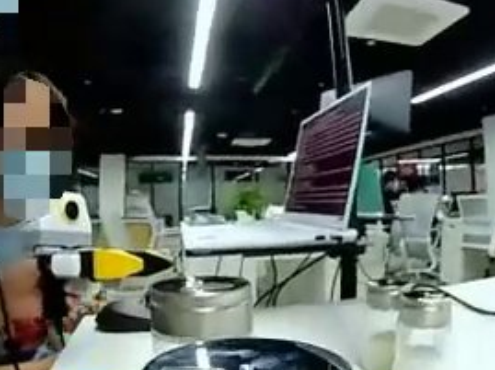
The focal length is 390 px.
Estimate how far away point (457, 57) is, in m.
3.62
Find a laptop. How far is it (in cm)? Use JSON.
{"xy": [322, 173], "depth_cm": 72.2}
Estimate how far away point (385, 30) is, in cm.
308.4
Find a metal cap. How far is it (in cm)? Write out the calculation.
Pixel: (197, 306)
Endpoints: (152, 315), (252, 299)
Size in the image = √((252 − 152)² + (315 − 299)²) = 101 px
Physical size ≈ 5.2 cm
Depth = focal length × physical size / size in the image = 390 × 5.2 / 101 = 20.1 cm
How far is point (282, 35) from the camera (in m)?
0.73
